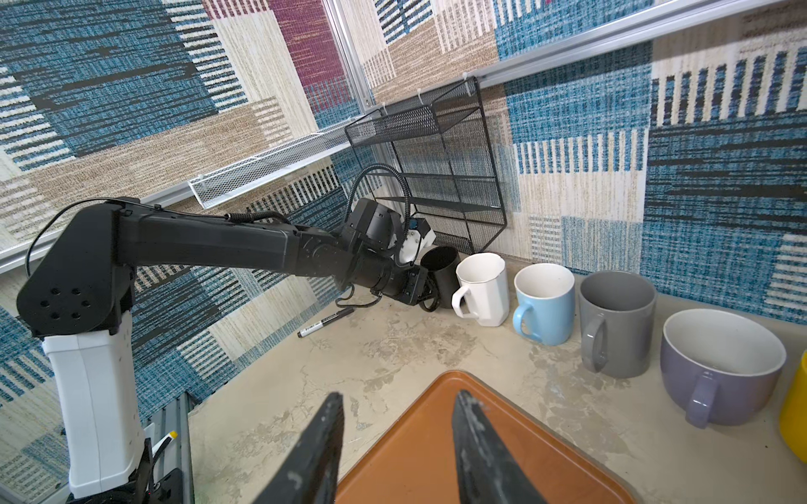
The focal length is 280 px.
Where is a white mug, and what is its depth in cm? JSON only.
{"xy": [480, 271], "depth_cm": 53.4}
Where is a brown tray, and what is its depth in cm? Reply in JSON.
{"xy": [407, 469], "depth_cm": 37.6}
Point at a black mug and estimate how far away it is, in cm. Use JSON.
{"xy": [441, 259], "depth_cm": 59.6}
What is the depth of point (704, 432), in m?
0.310
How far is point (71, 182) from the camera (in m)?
0.516
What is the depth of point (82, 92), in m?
0.507
